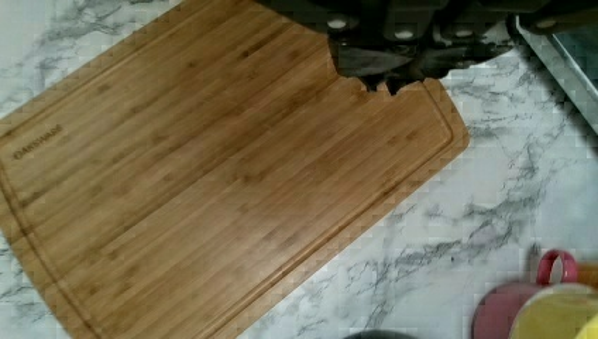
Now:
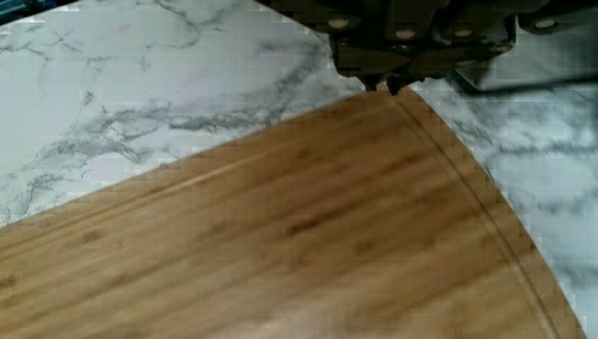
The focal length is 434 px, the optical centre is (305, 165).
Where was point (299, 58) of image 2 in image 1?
out of view
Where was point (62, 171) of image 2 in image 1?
[59, 53]
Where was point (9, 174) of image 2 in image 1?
[16, 64]
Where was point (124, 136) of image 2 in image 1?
[98, 17]
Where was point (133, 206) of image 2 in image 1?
[126, 62]
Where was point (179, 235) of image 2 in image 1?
[166, 74]
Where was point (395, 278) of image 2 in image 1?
[317, 70]
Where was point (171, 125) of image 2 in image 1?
[130, 1]
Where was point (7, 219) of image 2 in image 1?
[32, 95]
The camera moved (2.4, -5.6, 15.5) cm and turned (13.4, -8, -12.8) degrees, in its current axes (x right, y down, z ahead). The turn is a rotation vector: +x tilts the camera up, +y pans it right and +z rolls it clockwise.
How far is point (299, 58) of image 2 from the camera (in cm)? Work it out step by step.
Same point in image 1: out of view, so can't triangulate
Depth by eye ≈ 38.9 cm
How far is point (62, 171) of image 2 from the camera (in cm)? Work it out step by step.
Same point in image 1: (59, 53)
Lens distortion: small
Corrected for the turn = (59, 53) rotated by (-13.4, 8, 12.8) degrees = (158, 120)
Parallax in x = 158 - 62 = 96 px
Pixels from centre = 158 - 305 = -147 px
Depth = (focal length × move right - pixels from centre × move ahead) / parallax = (434 × 2.4 - (-147) × 15.5) / 96 = (1041.6 - (-2278.5)) / 96 = 3320.1 / 96 = 34.6 cm
